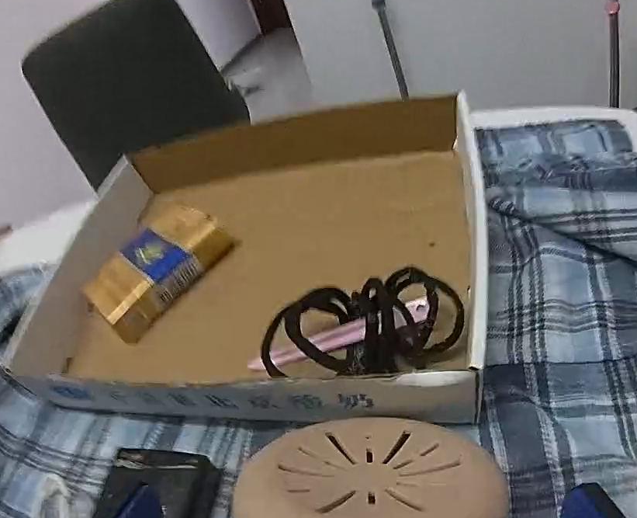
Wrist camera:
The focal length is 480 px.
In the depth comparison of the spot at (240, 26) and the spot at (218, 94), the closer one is the spot at (218, 94).
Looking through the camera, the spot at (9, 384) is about 25.4 cm away.
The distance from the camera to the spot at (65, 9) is 189.0 cm.
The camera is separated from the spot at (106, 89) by 89.2 cm.
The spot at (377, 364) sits 17.7 cm from the camera.
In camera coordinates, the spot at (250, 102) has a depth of 275.1 cm.
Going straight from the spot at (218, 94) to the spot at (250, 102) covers 177.9 cm.
